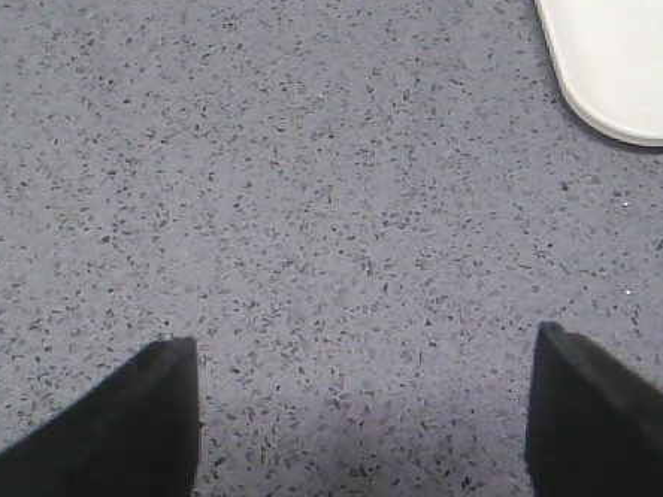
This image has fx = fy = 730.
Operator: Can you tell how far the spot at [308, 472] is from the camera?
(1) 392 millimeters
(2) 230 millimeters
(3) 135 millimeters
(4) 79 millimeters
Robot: 2
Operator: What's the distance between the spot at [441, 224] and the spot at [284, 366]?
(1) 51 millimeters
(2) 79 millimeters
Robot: 2
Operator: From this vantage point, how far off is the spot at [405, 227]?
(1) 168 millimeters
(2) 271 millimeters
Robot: 2
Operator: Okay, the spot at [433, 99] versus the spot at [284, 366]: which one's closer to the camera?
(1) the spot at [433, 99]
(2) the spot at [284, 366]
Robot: 2
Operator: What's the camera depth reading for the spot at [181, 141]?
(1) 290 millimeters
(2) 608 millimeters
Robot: 1
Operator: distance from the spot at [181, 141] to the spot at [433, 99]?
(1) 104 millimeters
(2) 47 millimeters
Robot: 1
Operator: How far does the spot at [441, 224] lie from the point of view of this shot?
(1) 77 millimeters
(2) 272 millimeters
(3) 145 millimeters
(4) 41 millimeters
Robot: 2
